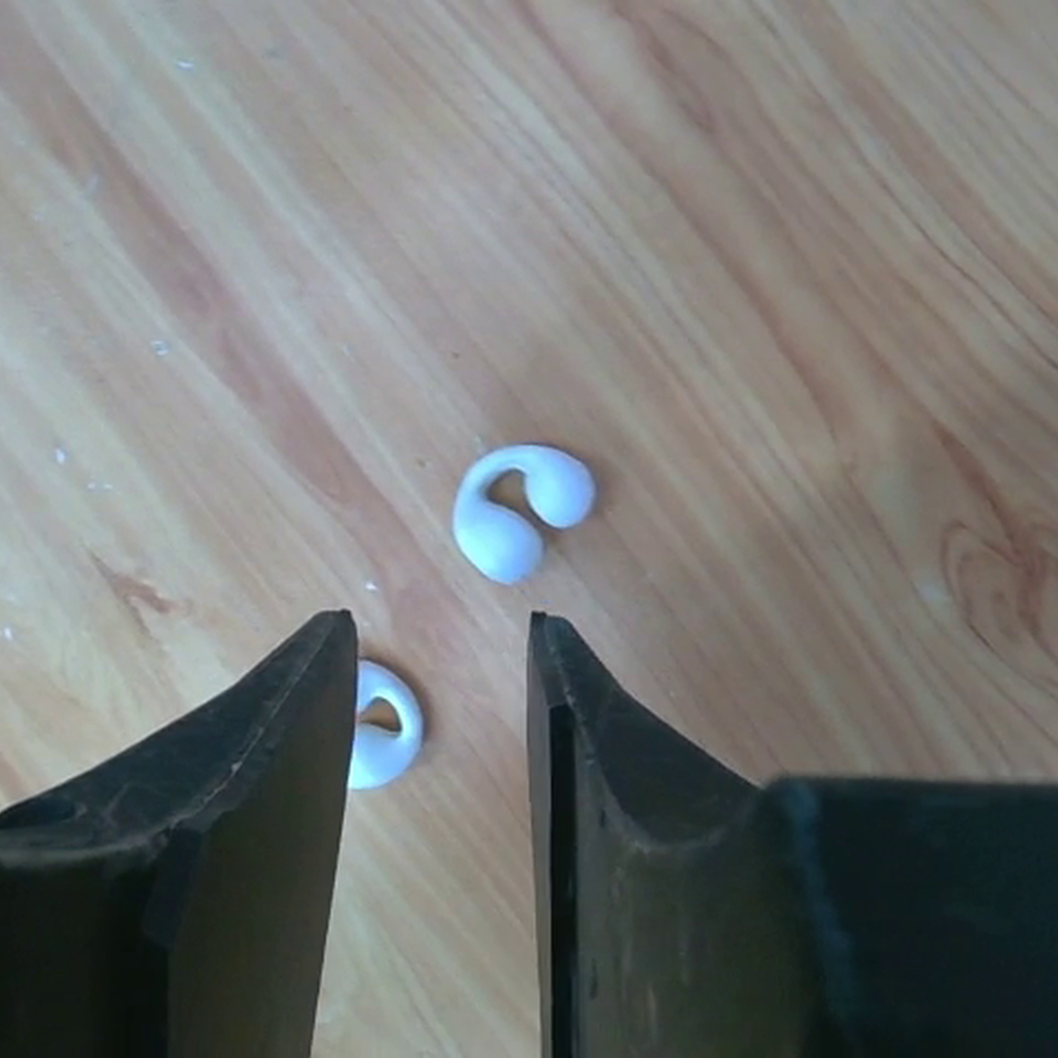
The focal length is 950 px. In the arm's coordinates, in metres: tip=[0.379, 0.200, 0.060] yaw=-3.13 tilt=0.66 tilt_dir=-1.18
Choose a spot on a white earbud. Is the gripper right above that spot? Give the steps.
White earbud: at (499, 541)
Spot straight below the gripper: (492, 566)
Error right in the picture ≈ 0.001 m
Error up in the picture ≈ 0.005 m
Picture right, in the arm's axes = (cos(yaw), sin(yaw)) = (cos(-3.13), sin(-3.13)) = (-1.000, -0.012)
Picture up, in the arm's axes = (-sin(yaw), cos(yaw)) = (0.012, -1.000)
Move = error right · picture right + error up · picture up = 0.001 · (-1.000, -0.012) + 0.005 · (0.012, -1.000) = (-0.001, -0.005) m
Target = tip + move = (0.379, 0.200) + (-0.001, -0.005) = (0.378, 0.195) m
Length of the move = √((-0.001)² + (-0.005)²) = 0.005 m
Lined up (within 0.02 m)? 0.005 < 0.02, so yes
